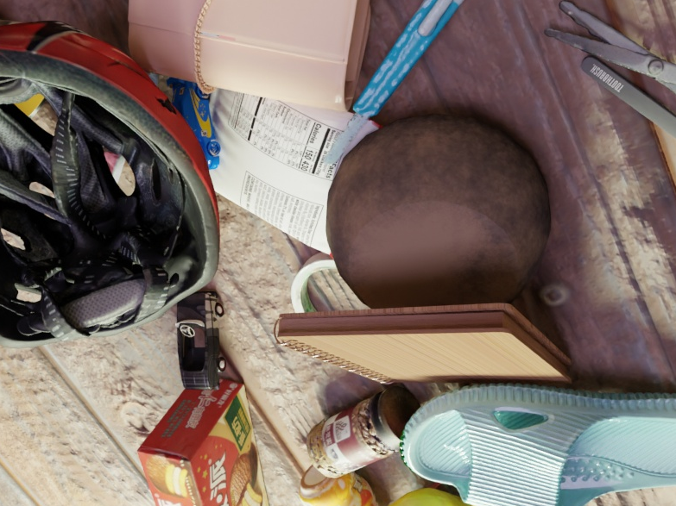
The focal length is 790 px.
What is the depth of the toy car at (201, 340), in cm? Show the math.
Opposite edges: (200, 291), (203, 390)
Physical size ≈ 9.2 cm
Size in the image = √((203 − 200)² + (390 − 291)²) = 99 px
Distance = focal length × physical size ÷ size in the image = 790 × 9.2 ÷ 99 = 73.4 cm
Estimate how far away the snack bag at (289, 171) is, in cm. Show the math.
Opposite edges: (346, 112), (323, 253)
Physical size ≈ 10.9 cm
Size in the image = √((346 − 323)² + (253 − 112)²) = 143 px
Distance = focal length × physical size ÷ size in the image = 790 × 10.9 ÷ 143 = 60.2 cm
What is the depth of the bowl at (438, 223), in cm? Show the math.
Opposite edges: (327, 212), (550, 212)
Physical size ≈ 15.8 cm
Size in the image = 550 − 327 = 223 px
Distance = focal length × physical size ÷ size in the image = 790 × 15.8 ÷ 223 = 56.0 cm
